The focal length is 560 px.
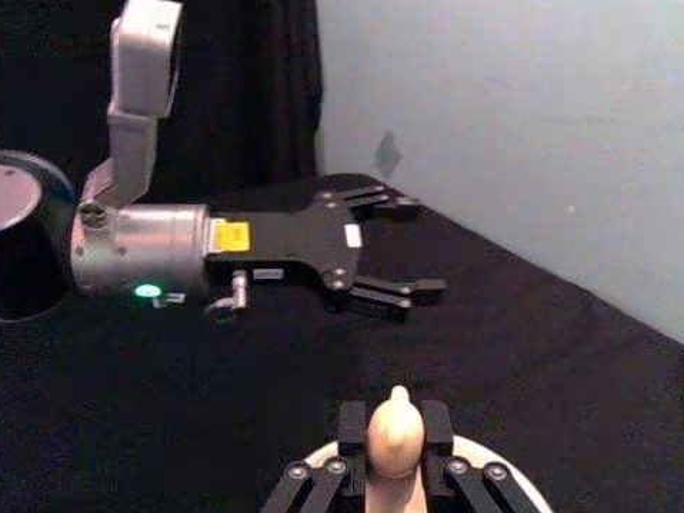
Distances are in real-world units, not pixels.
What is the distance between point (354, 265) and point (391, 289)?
0.027 metres

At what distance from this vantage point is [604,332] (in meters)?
0.485

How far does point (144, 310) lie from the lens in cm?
53.2

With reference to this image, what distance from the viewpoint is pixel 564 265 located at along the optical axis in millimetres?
576

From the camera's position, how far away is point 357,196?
0.401 meters

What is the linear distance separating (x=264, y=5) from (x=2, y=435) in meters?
0.728

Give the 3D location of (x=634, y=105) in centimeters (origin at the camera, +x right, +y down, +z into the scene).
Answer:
(25.0, -12.9, 46.4)

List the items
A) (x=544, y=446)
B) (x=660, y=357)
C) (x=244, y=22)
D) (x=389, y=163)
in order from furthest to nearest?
(x=244, y=22) > (x=389, y=163) > (x=660, y=357) > (x=544, y=446)

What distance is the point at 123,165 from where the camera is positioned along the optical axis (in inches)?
11.41

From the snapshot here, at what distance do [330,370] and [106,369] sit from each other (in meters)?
0.176

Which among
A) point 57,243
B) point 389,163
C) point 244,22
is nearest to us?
point 57,243

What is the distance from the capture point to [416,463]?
14.8 cm

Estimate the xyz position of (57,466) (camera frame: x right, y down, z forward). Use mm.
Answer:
(-178, 132, 362)

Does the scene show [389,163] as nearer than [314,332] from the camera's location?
No

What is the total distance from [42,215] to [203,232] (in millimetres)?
88

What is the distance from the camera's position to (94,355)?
1.537ft

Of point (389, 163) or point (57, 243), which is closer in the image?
point (57, 243)

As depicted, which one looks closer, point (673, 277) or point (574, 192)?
point (673, 277)

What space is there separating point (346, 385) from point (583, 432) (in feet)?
0.569

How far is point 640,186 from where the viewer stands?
0.477 metres

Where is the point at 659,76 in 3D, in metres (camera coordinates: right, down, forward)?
(0.258, -0.146, 0.439)

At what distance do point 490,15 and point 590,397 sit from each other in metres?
0.398

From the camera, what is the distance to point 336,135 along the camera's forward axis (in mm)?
946
